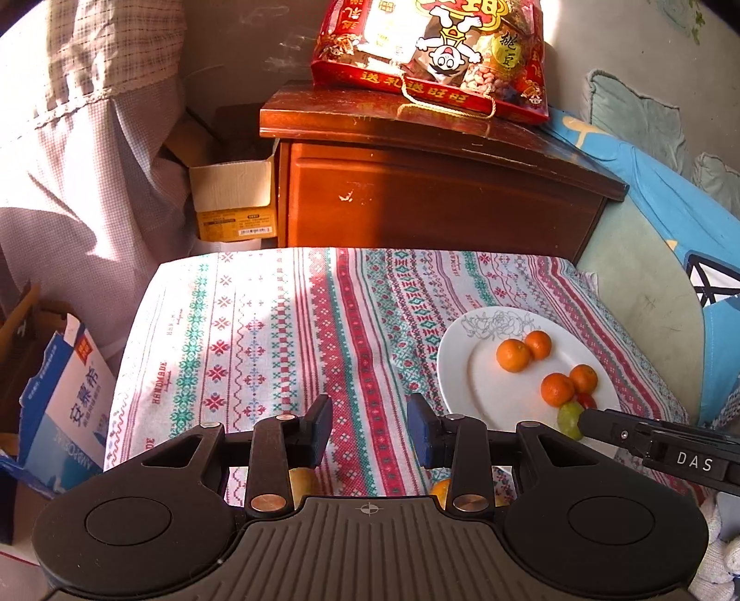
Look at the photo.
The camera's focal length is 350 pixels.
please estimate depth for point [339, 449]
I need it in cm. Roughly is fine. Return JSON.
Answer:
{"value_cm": 24}
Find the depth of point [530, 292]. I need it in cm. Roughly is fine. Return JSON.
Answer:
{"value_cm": 42}
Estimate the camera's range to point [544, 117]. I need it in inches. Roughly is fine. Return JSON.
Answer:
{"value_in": 19}
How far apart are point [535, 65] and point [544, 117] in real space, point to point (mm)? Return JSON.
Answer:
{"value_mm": 97}
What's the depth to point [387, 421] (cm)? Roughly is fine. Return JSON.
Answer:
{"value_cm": 26}
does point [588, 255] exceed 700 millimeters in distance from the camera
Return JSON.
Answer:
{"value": false}
